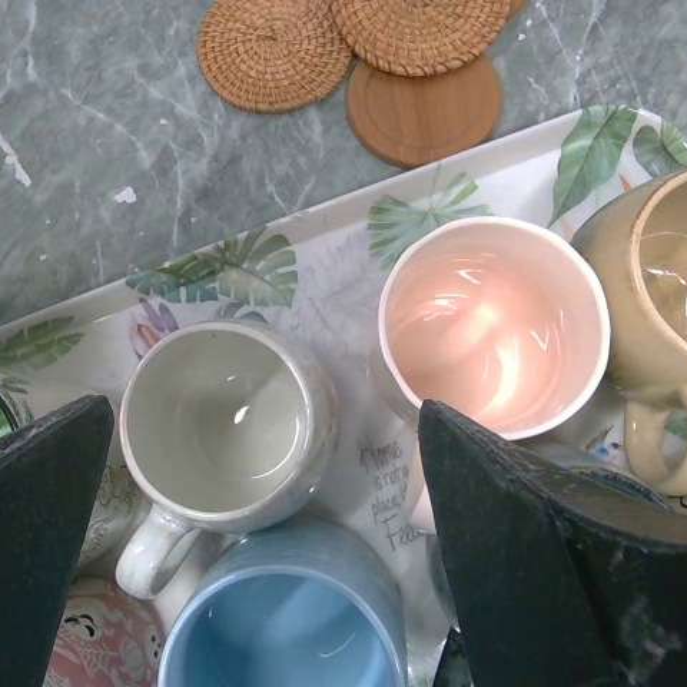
<question>Scanning the gripper right-to-left across the camera view, does it line up with the tan cup at (663, 246) after or before crossing where it is now?</question>
<answer>before</answer>
<question>Could a small leftward step, from the camera's view, help line the gripper up with the tan cup at (663, 246)?</question>
<answer>no</answer>
